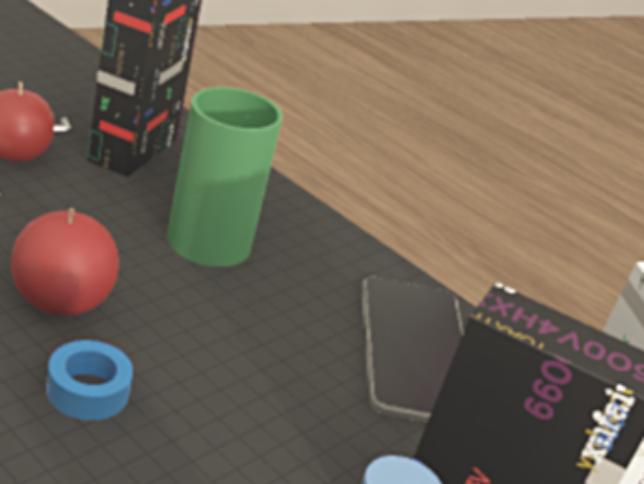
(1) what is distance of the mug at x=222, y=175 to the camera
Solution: Maybe 73.7 cm.
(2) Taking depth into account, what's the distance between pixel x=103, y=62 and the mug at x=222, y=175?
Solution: They're about 15.8 cm apart.
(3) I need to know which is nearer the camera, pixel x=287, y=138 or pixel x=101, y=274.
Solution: Should be pixel x=101, y=274.
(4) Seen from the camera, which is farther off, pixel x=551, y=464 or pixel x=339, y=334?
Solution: Pixel x=339, y=334 is farther.
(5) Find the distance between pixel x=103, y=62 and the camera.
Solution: Around 81.3 cm.
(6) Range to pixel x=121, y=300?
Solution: 71.7 cm.
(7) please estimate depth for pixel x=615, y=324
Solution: Its depth is about 61.8 cm.
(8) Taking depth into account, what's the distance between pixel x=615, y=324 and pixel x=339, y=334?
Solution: roughly 20.0 cm
